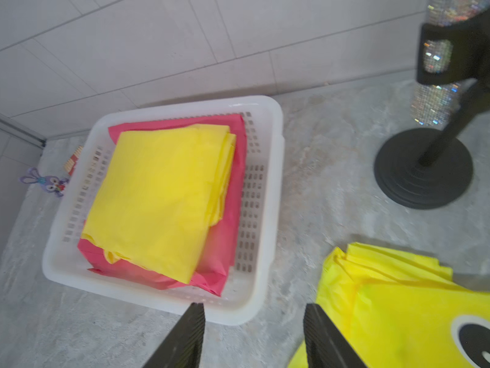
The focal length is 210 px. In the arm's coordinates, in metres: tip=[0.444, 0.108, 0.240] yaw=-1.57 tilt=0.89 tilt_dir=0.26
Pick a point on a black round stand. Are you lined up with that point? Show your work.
Black round stand: pixel (422, 187)
Where the gripper would land, going straight down: (303, 291)
Offset right in the picture ≈ 0.170 m
Offset up in the picture ≈ 0.125 m
Picture right, in the arm's axes = (cos(yaw), sin(yaw)) = (cos(-1.57), sin(-1.57)) = (0.001, -1.000)
Picture up, in the arm's axes = (-sin(yaw), cos(yaw)) = (1.000, 0.001)
Move = offset right × picture right + offset up × picture up = 0.170 × (0.001, -1.000) + 0.125 × (1.000, 0.001) = (0.125, -0.170) m
Target = tip + move = (0.444, 0.108) + (0.125, -0.170) = (0.569, -0.062) m
Length of the move = √(0.125² + (-0.170)²) = 0.211 m
Lined up (within 0.02 m)? 0.211 ≥ 0.02, so no
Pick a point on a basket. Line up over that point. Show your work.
Basket: pixel (232, 308)
Where the gripper would land, going straight down: (303, 291)
Offset right in the picture ≈ -0.065 m
Offset up in the picture ≈ -0.013 m
Picture right, in the arm's axes = (cos(yaw), sin(yaw)) = (cos(-1.57), sin(-1.57)) = (0.001, -1.000)
Picture up, in the arm's axes = (-sin(yaw), cos(yaw)) = (1.000, 0.001)
Move = offset right × picture right + offset up × picture up = -0.065 × (0.001, -1.000) + (-0.013) × (1.000, 0.001) = (-0.013, 0.065) m
Target = tip + move = (0.444, 0.108) + (-0.013, 0.065) = (0.431, 0.173) m
Length of the move = √((-0.013)² + 0.065²) = 0.066 m
Already lined up (within 0.02 m)? 0.066 ≥ 0.02, so no
